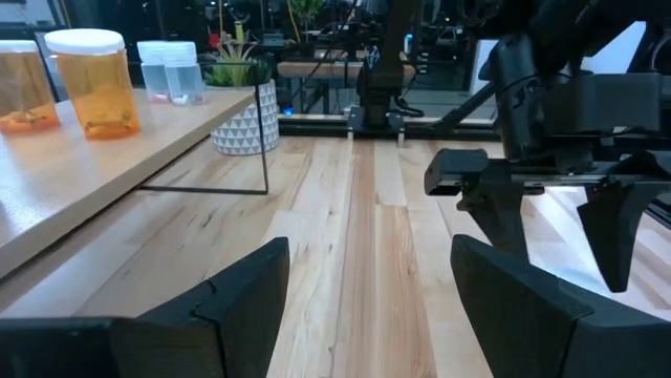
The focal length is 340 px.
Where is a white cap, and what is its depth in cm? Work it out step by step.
Position in the image: (73, 41)
Edge pixels: (46, 42), (123, 42)
Apparent size = 123 - 46 = 77 px
True size ≈ 5.0 cm
Distance = focal length × true size / apparent size = 340 × 5.0 / 77 = 22.1 cm
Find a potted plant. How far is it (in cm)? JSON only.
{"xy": [236, 135], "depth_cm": 62.0}
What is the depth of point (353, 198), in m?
0.487
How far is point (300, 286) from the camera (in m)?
0.327
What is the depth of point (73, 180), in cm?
19.3
